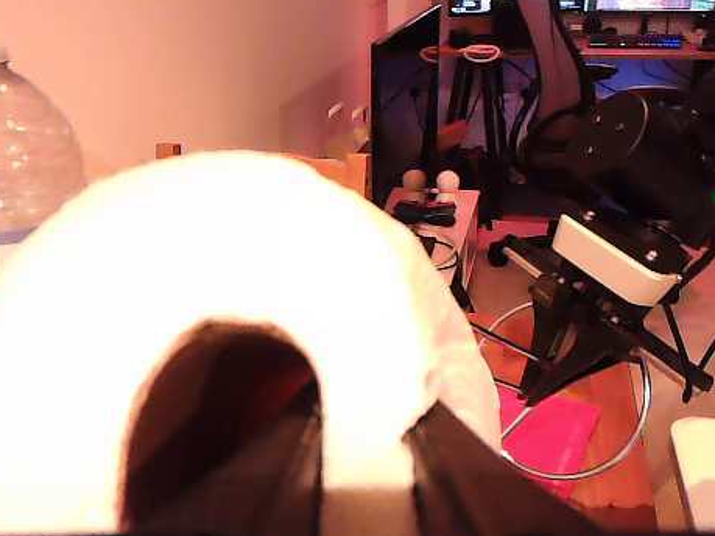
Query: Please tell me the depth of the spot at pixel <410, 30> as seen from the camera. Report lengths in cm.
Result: About 209.7 cm.
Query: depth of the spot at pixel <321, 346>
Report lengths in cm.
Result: About 10.8 cm.
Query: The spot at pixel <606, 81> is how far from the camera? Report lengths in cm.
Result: About 344.8 cm.
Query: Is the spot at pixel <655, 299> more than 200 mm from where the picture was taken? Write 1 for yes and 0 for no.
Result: 1
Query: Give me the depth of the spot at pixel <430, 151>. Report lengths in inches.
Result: About 114.5 in.
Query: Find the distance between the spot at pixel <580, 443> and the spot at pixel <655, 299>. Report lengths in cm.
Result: About 27.7 cm.
